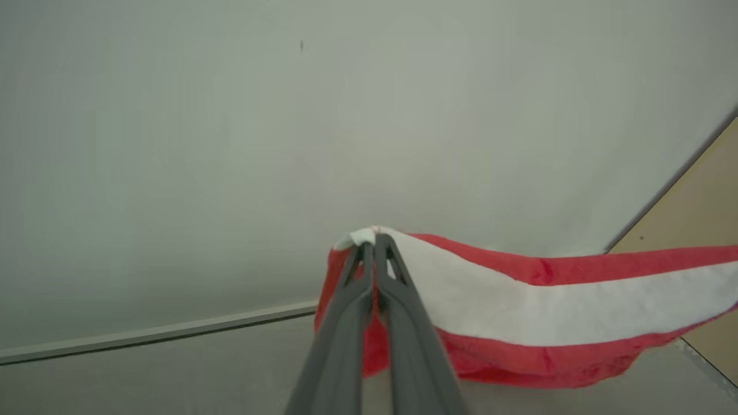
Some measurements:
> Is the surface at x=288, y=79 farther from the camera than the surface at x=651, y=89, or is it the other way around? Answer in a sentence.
The surface at x=651, y=89 is more distant.
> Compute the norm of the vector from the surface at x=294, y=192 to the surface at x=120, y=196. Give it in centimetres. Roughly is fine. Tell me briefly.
22 centimetres or so.
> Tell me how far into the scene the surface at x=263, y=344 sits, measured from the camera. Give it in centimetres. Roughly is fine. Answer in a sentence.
The depth is 28 centimetres.
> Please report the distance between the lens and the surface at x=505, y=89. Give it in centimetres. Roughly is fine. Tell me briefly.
Close to 49 centimetres.
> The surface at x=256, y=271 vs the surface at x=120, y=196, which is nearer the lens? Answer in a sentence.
The nearer one is the surface at x=120, y=196.
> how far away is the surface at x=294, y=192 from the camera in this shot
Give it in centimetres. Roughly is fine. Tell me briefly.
44 centimetres from the camera.
